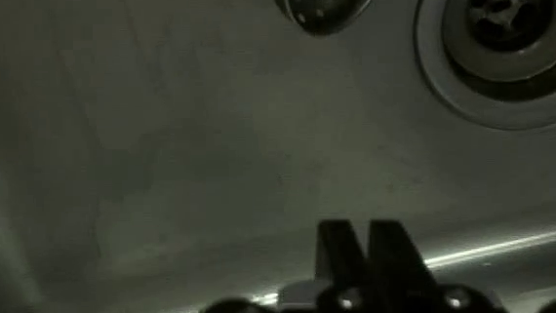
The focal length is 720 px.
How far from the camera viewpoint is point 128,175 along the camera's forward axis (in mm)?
432

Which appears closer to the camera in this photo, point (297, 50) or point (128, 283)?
point (297, 50)

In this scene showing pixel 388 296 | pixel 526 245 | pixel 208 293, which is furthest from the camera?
pixel 208 293

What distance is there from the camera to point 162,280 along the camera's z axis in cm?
44.7

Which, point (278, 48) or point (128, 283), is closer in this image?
point (278, 48)

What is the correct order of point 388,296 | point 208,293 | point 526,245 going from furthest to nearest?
point 208,293 → point 526,245 → point 388,296

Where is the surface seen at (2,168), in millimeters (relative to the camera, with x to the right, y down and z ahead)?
(-170, 7, 429)

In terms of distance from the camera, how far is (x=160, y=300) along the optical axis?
43.9cm

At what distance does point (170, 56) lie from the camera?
40.7 cm

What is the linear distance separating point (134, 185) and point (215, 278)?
7.6 centimetres

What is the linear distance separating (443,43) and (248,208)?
0.148 metres

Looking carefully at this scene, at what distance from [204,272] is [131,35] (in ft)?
0.499

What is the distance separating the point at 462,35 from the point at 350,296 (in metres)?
0.308

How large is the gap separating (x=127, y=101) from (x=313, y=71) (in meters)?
0.110

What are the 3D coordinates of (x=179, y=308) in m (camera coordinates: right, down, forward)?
(-0.061, 0.094, 0.433)

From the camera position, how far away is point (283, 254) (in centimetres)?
44.3

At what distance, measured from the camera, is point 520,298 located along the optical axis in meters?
0.387

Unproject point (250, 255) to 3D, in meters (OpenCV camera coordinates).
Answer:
(-0.018, 0.063, 0.446)

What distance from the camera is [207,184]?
43.5 cm

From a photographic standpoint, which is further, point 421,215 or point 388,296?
point 421,215

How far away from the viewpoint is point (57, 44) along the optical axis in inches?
15.89

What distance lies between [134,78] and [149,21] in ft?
0.112

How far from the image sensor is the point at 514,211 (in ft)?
1.396
